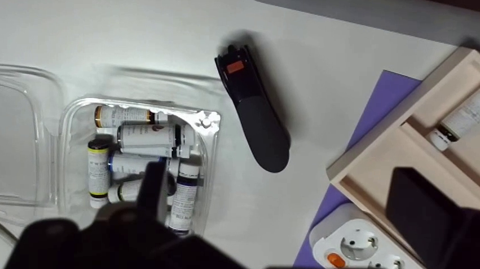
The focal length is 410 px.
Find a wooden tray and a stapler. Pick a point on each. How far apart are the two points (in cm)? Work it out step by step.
Wooden tray: pixel (436, 153), depth ~ 42.1 cm
Stapler: pixel (259, 116), depth ~ 38.4 cm
Offset across the image ~ 18.8 cm
Depth offset = 42.1 - 38.4 = 3.7 cm
Straight-line distance = sqrt(offset across the image**2 + depth offset**2) = sqrt(18.8**2 + 3.7**2) = 19.2 cm
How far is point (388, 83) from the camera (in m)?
0.42
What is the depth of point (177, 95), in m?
0.44
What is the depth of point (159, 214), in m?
0.13
